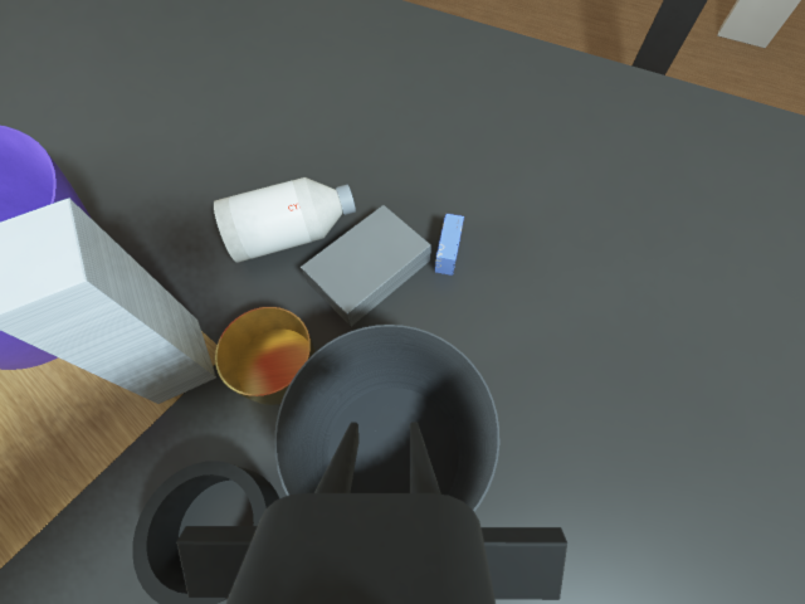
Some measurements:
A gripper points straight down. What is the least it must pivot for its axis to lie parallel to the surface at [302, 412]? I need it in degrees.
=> 4
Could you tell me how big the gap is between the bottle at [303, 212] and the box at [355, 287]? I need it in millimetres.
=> 15
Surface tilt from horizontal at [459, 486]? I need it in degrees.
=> 74
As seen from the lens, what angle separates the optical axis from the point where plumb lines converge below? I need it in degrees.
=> 27
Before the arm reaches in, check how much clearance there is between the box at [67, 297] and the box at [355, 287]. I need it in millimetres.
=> 114
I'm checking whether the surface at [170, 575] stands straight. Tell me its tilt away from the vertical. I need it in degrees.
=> 0
